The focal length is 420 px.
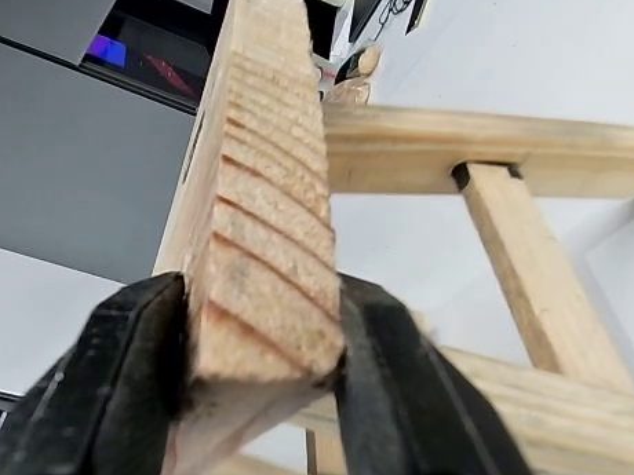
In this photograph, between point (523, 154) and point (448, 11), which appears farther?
point (448, 11)

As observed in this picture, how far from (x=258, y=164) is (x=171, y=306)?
0.04 meters

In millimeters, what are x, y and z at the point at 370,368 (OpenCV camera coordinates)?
(8, 20, 63)

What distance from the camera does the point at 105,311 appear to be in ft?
0.22

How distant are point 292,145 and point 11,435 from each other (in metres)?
0.09

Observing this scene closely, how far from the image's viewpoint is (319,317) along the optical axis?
0.07m

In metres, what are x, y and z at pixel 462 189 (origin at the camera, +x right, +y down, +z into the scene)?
(0.061, -0.020, 0.187)

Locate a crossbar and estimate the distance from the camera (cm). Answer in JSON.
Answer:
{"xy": [512, 153], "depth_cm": 18.8}

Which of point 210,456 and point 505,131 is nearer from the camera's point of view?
point 210,456

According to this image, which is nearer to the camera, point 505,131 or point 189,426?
point 189,426

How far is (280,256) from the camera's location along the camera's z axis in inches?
3.17

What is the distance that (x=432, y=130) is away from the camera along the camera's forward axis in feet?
0.58

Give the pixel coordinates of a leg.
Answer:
(538,277)

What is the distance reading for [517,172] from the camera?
7.75 inches

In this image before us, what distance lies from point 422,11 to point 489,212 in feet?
1.67

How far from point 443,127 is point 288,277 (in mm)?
126

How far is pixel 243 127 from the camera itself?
10.9 cm

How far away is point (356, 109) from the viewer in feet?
0.56

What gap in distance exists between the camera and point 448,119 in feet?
0.59
